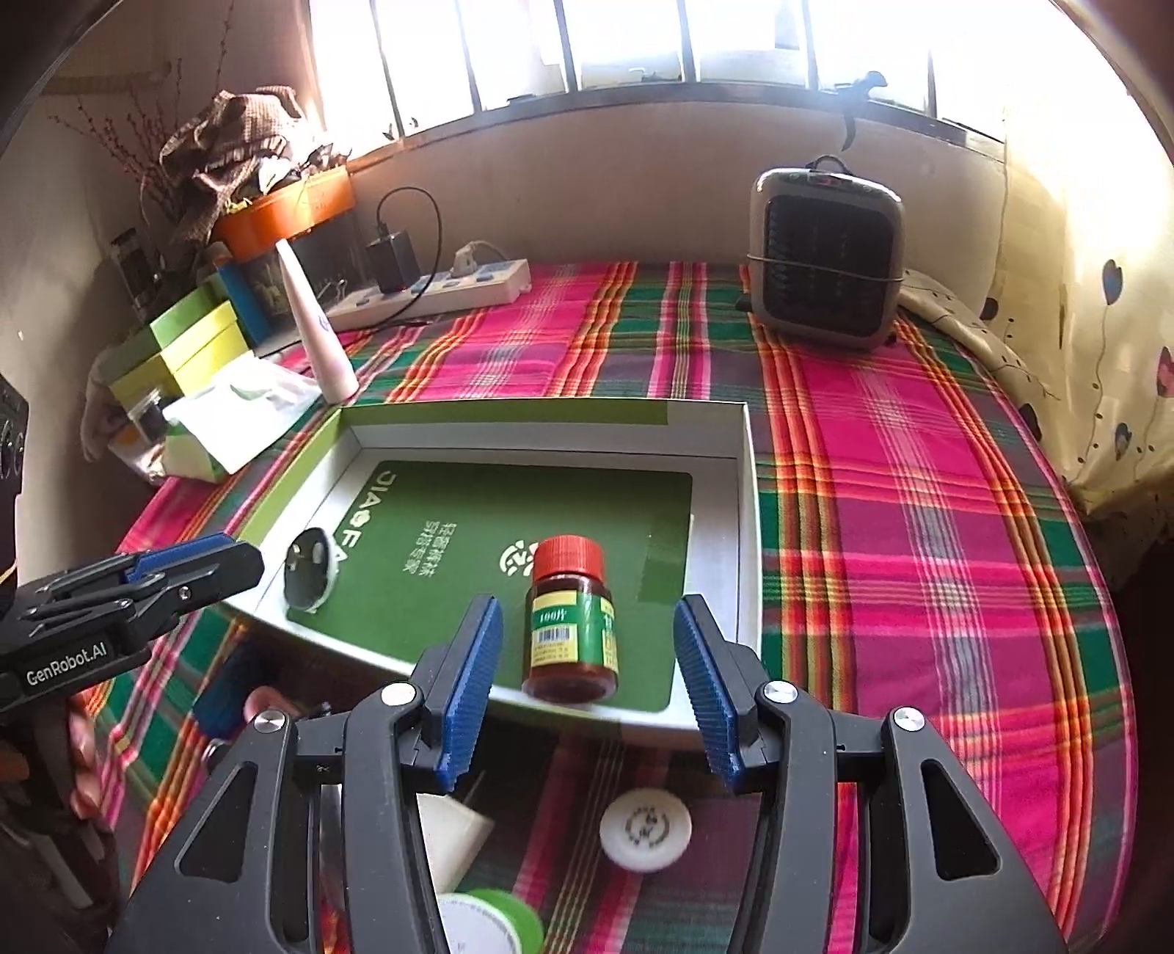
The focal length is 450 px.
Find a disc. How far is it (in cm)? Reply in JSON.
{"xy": [310, 569], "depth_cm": 18.1}
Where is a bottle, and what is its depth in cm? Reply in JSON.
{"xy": [573, 624], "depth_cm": 13.8}
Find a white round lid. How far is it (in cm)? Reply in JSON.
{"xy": [646, 826], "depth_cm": 10.3}
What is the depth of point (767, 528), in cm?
19.4
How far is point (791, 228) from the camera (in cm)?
25.2
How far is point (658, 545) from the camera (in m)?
0.19
